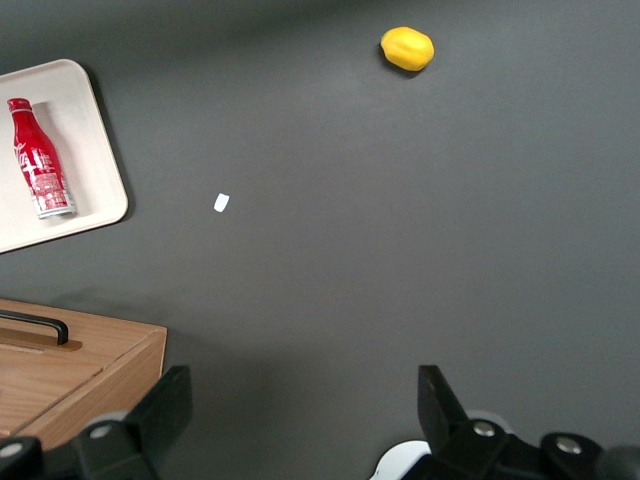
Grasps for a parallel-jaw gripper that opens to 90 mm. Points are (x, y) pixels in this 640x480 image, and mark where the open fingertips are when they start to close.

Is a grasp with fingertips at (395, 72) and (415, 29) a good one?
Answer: Yes

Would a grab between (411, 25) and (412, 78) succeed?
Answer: Yes

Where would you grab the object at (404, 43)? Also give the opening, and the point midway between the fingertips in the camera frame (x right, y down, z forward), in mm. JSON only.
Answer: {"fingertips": [[381, 37], [429, 65]], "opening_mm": 90, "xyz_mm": [130, -305, 616]}

